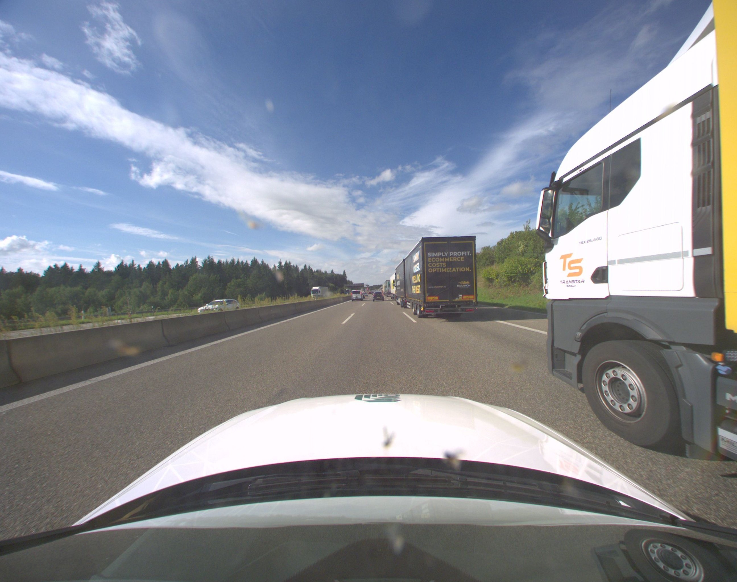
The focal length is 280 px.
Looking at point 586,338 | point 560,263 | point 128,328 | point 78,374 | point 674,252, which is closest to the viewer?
point 674,252

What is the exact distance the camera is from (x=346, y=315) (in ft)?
58.8

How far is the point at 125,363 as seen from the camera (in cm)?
642

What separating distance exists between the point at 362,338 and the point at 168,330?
245 inches

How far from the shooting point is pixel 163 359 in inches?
264

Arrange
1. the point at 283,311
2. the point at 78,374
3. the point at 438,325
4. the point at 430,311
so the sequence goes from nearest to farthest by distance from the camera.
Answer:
the point at 78,374, the point at 438,325, the point at 430,311, the point at 283,311

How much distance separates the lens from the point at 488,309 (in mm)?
18842

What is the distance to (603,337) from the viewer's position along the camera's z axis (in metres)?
3.31

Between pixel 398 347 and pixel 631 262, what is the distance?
17.7 feet

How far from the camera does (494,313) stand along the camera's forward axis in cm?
1615

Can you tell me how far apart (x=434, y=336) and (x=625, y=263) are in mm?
6491

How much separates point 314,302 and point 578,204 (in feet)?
90.2

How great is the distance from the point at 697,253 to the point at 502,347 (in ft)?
17.5

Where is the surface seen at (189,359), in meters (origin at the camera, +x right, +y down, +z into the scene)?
(-4.45, 1.68, 6.68)

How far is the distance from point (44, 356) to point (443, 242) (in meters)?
12.9

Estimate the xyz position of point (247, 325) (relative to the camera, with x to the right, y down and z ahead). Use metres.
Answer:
(-6.31, 1.79, 13.76)

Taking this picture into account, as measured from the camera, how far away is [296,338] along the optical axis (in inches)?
368

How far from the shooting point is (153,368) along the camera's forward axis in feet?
19.6

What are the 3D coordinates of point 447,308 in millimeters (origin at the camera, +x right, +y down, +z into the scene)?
(3541, 917, 13268)

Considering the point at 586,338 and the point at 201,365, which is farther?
the point at 201,365

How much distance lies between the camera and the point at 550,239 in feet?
12.5

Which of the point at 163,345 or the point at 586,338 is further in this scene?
the point at 163,345

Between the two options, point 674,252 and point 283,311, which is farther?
point 283,311
